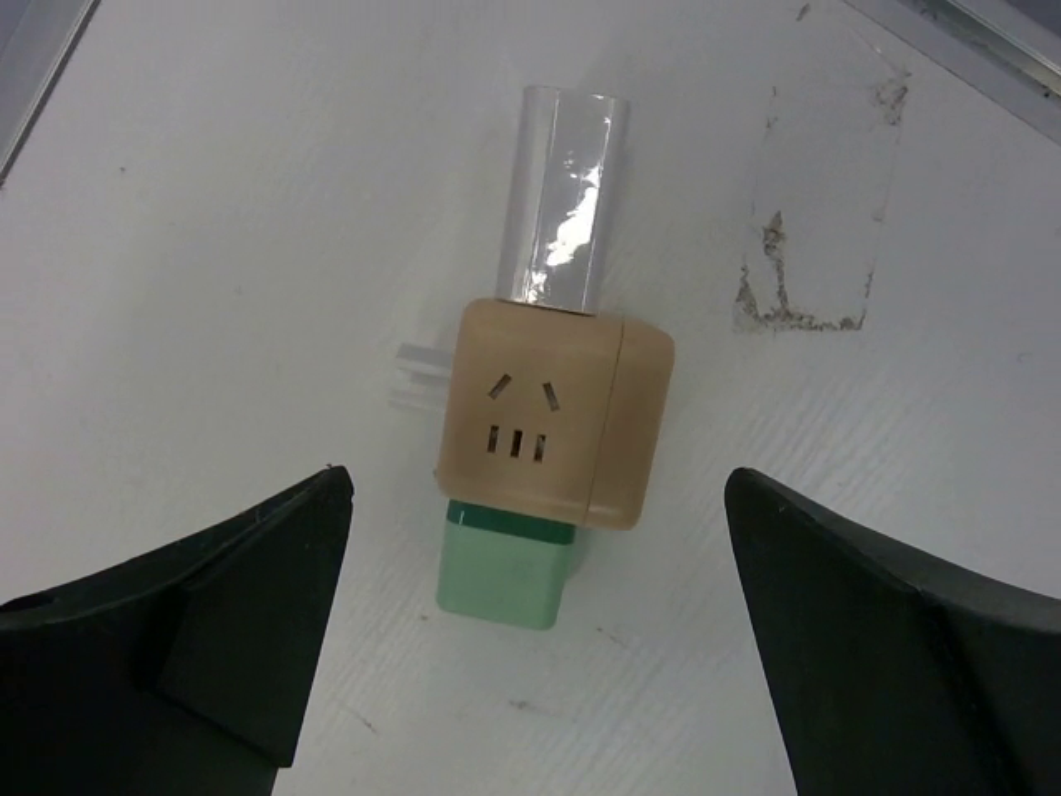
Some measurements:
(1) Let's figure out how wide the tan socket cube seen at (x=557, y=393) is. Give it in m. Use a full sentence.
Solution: The tan socket cube seen at (x=557, y=393) has a width of 0.057 m.
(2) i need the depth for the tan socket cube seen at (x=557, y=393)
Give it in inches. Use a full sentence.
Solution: The camera sees the tan socket cube seen at (x=557, y=393) at a depth of 6.7 in.
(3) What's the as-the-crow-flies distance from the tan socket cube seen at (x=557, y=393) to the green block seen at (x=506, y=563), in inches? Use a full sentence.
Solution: The green block seen at (x=506, y=563) lies at a distance from the tan socket cube seen at (x=557, y=393) of about 2.5 in.
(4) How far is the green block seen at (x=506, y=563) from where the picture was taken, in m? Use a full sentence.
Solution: The camera sees the green block seen at (x=506, y=563) at a depth of 0.205 m.
